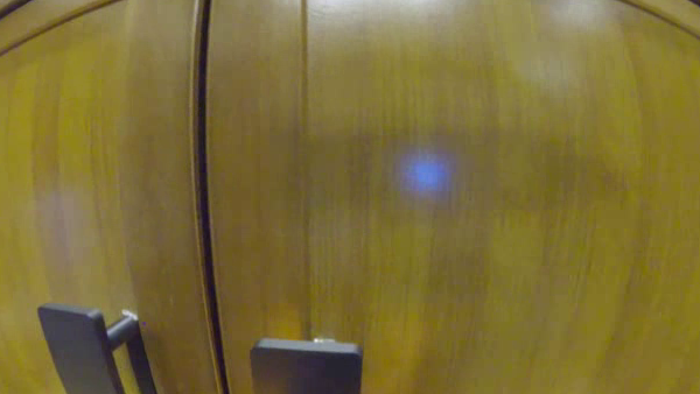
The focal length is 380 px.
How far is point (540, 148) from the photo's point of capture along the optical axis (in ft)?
0.37

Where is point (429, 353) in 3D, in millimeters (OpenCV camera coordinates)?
(30, 63, 121)

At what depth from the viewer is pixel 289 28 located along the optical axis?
11.6 cm

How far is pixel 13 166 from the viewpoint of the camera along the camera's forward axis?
12.8 centimetres

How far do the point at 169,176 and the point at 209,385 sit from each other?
0.10m

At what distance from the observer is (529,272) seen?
117 millimetres

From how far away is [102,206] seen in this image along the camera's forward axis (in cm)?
12.6

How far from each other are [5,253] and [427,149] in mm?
208

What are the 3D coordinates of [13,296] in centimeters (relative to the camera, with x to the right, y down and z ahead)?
(-18.2, 4.7, 13.4)

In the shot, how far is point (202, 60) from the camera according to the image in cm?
11.9

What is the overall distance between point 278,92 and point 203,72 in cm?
3.0

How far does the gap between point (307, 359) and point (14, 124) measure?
0.18 metres

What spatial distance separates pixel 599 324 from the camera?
0.379ft

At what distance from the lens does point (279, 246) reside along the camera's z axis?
122 millimetres

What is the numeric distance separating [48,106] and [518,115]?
18.8 centimetres

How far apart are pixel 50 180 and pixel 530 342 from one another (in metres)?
0.21

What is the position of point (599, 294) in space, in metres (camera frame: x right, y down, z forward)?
(0.096, 0.034, 0.115)

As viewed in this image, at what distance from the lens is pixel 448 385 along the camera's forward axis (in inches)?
4.78
